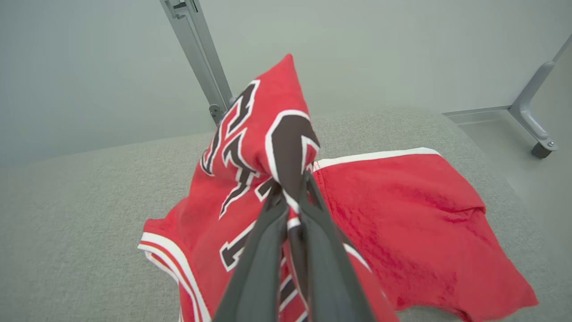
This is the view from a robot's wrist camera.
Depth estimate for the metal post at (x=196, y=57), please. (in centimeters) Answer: Relative to the camera, the metal post at (x=196, y=57) sits at a depth of 55.1 cm.
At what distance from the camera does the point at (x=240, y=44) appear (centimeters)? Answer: The camera is separated from the point at (x=240, y=44) by 53.8 cm.
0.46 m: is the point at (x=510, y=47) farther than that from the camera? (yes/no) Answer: Yes.
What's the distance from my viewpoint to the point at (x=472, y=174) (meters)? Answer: The point at (x=472, y=174) has a depth from the camera of 0.278 m.
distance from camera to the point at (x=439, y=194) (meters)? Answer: Along the camera's viewing axis, the point at (x=439, y=194) is 0.220 m out.
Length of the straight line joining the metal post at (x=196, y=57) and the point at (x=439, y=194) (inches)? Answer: The metal post at (x=196, y=57) and the point at (x=439, y=194) sit about 22.9 in from each other.
